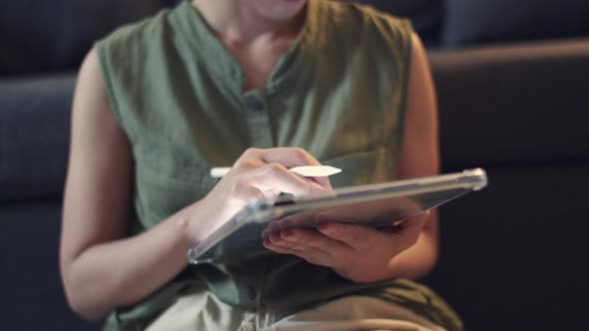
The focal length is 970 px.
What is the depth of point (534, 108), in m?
1.366
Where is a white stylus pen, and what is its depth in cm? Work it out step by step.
Pixel: (294, 169)
Edge pixels: (211, 171), (340, 170)
Size in pixels = √((340 − 211)² + (171 − 170)²) = 129 px
Real size ≈ 12.3 cm
Depth = focal length × real size / size in pixels = 970 × 12.3 / 129 = 92.5 cm
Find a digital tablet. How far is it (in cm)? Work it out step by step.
Pixel: (331, 210)
Edge pixels: (188, 252), (484, 177)
Size in pixels = √((484 − 188)² + (252 − 177)²) = 305 px
Real size ≈ 26.8 cm
Depth = focal length × real size / size in pixels = 970 × 26.8 / 305 = 85.2 cm
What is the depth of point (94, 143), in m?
1.134
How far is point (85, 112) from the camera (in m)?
1.136
